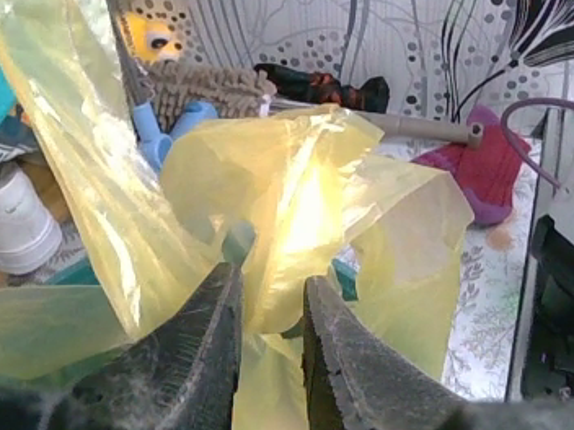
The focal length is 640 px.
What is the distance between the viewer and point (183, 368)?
8.7 cm

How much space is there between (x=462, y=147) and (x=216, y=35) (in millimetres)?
395

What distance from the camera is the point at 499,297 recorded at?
0.638 metres

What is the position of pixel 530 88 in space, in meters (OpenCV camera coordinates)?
(0.308, -0.159, 0.801)

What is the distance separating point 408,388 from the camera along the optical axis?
3.22 inches

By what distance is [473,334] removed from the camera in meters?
0.613

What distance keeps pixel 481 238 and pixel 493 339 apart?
124 mm

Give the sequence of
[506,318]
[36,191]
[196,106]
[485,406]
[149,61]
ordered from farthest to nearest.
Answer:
[149,61]
[196,106]
[36,191]
[506,318]
[485,406]

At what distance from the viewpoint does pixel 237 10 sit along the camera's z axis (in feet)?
2.884

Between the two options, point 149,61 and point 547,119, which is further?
point 149,61

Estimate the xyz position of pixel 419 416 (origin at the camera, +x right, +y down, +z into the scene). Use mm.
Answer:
(15, 23, 72)

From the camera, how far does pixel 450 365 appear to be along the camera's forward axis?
0.594 meters

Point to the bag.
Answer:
(294, 183)

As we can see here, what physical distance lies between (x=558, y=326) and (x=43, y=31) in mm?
571

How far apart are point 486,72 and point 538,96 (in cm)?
7.3

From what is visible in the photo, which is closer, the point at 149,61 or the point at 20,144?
the point at 20,144

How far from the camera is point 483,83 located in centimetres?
81.8

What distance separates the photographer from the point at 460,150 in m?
0.765
